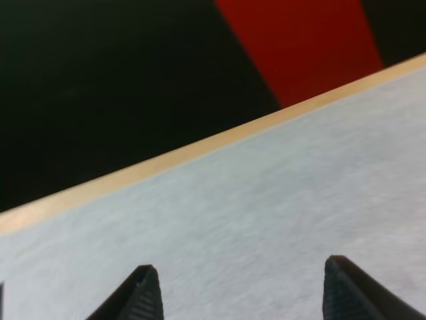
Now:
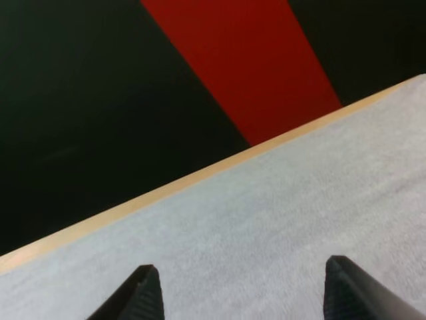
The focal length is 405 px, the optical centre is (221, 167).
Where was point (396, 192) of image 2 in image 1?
out of view
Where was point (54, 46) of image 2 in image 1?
out of view
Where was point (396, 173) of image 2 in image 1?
out of view
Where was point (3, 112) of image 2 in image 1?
[6, 47]
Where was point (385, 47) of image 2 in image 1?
out of view
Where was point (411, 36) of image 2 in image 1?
out of view
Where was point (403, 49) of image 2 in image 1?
out of view
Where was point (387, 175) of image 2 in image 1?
out of view
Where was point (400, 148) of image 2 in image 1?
out of view
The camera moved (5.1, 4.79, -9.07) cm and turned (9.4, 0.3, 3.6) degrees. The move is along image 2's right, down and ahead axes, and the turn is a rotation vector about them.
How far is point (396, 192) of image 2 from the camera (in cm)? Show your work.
Same point in image 1: out of view, so can't triangulate
Estimated depth ≈ 61.7 cm
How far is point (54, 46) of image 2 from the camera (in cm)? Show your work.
Same point in image 1: out of view, so can't triangulate
Estimated depth ≈ 88.1 cm
